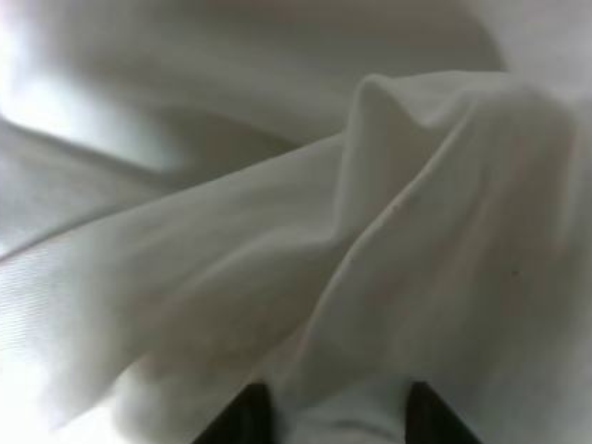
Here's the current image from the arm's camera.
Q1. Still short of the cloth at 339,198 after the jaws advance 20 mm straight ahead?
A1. yes

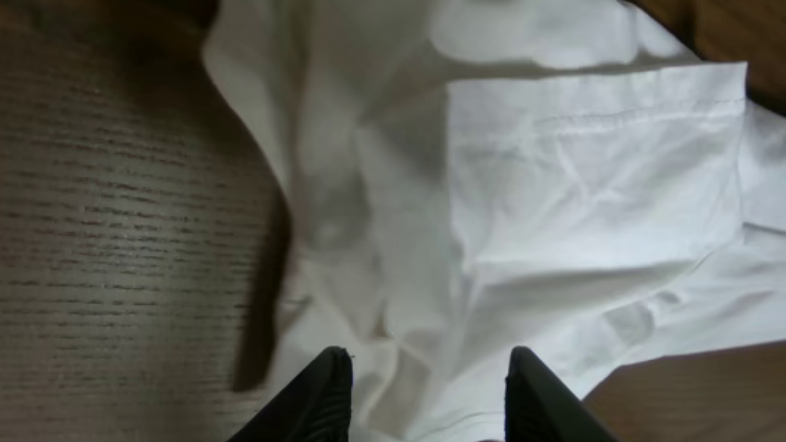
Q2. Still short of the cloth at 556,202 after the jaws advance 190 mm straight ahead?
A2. no

